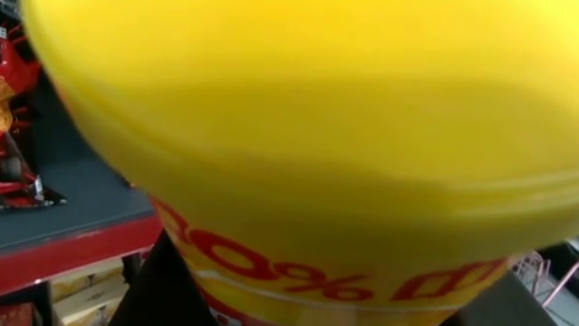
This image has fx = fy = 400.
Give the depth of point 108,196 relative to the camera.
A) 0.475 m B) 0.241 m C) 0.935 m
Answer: A
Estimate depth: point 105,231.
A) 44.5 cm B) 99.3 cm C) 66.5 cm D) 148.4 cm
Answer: A
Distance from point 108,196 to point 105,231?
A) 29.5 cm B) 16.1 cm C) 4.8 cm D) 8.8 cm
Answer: C
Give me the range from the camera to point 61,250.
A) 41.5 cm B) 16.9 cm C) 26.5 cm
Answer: A
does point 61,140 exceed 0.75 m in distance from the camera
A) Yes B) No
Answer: B
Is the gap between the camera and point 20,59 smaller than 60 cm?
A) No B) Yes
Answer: B
